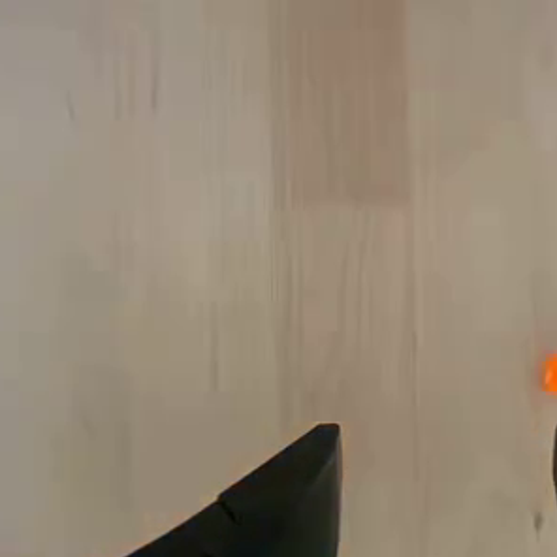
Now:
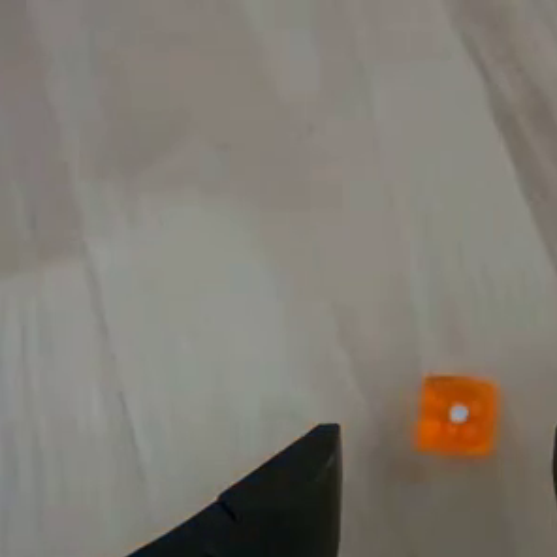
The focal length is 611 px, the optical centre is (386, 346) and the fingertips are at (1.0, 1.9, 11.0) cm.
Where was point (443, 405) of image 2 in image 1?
out of view
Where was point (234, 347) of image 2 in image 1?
[477, 292]
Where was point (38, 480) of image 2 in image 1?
[356, 340]
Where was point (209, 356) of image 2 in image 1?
[463, 293]
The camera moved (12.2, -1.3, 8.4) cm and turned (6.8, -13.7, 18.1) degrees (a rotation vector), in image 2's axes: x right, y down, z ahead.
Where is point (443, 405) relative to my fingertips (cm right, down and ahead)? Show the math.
In image 1: out of view, so can't triangulate
Depth ≈ 13.6 cm
Right of the camera = (x - centre x) × depth / focal length = (443 - 386) × 13.6 / 611 = 1.3 cm
Down from the camera = (y - centre y) × depth / focal length = (405 - 346) × 13.6 / 611 = 1.3 cm
Offset = (right, down, depth) - fingertips = (1.3, 1.3, 13.6) - (1.0, 1.9, 11.0) = (0.3, -0.6, 2.6) cm
Is that point where the fingertips would close? no
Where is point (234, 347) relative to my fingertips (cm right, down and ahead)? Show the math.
In image 1: (477, 292)
Lens distortion: small
With the camera's turn undone = (477, 292) rotated by (-6.8, 13.7, -18.1) degrees = (620, 312)
Disparity in x = 620 - 234 = 386 px
Pixels from centre = 620 - 386 = 234 px
Depth = (focal length × move right - pixels from centre × move ahead) / disparity = (611 × 12.2 - 234 × 8.4) / 386 = (7454.2 - 1965.6) / 386 = 5488.6 / 386 = 14.2 cm
Right of the camera = (x - centre x) × depth / focal length = (234 - 386) × 14.2 / 611 = -3.5 cm
Down from the camera = (y - centre y) × depth / focal length = (347 - 346) × 14.2 / 611 = 0.0 cm
Offset = (right, down, depth) - fingertips = (-3.5, 0.0, 14.2) - (1.0, 1.9, 11.0) = (-4.5, -1.9, 3.2) cm
Is that point where the fingertips would close? no
